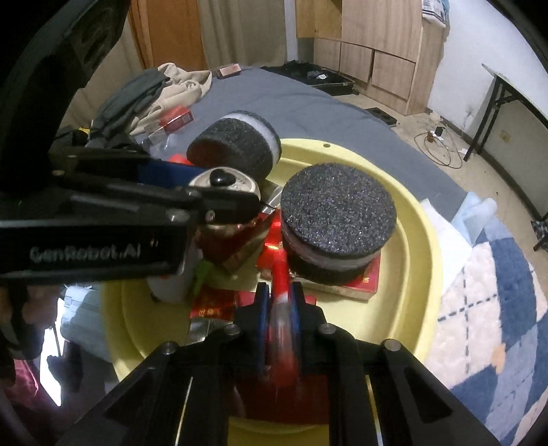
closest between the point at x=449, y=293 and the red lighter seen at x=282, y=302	red lighter seen at x=282, y=302
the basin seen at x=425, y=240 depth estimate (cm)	12.4
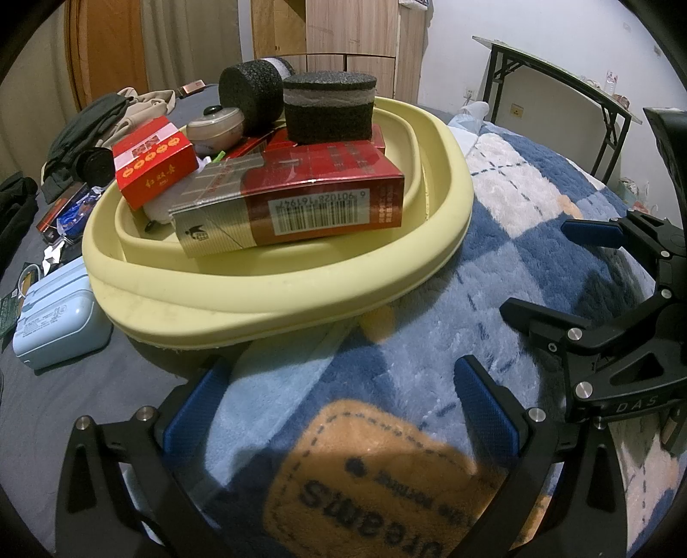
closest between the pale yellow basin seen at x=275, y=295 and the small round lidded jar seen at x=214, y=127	pale yellow basin
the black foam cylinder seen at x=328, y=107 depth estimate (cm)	12.4
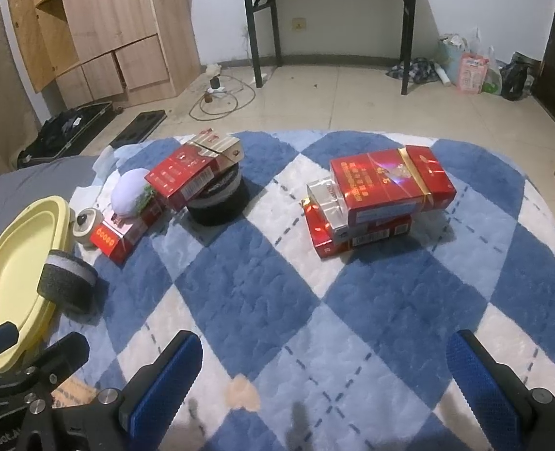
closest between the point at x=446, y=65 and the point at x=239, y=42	point at x=446, y=65
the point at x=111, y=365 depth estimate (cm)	26.2
